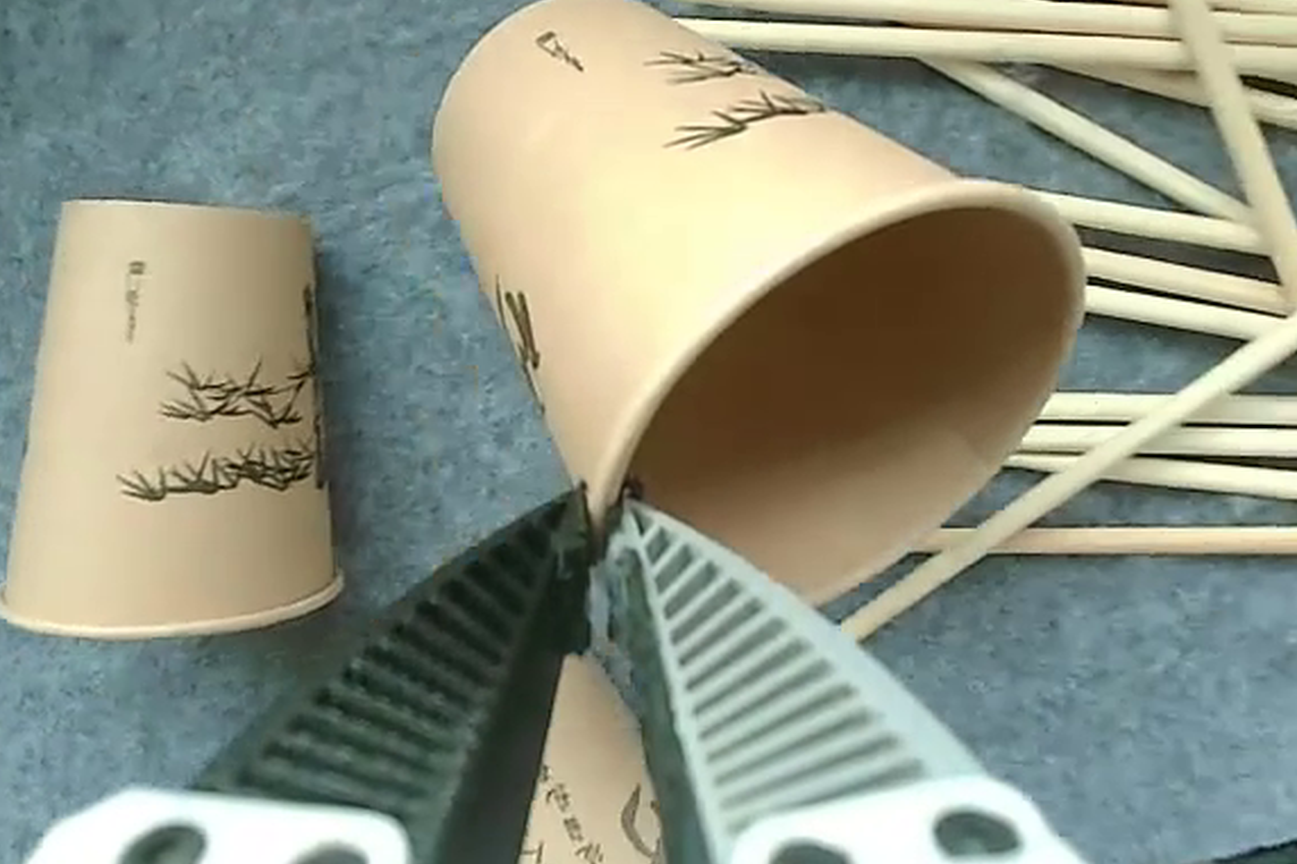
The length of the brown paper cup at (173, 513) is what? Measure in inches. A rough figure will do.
About 3 inches, I think.

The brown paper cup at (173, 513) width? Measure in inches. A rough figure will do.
Around 2 inches across.

